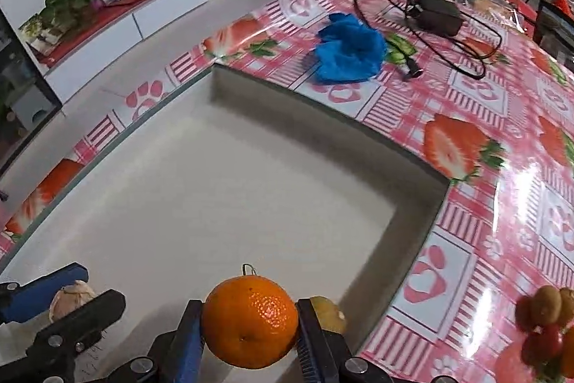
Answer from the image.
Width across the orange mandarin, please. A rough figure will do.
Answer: 4 cm
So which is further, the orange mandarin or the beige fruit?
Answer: the beige fruit
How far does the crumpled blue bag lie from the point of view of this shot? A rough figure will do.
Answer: 26 cm
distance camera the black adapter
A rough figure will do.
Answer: 26 cm
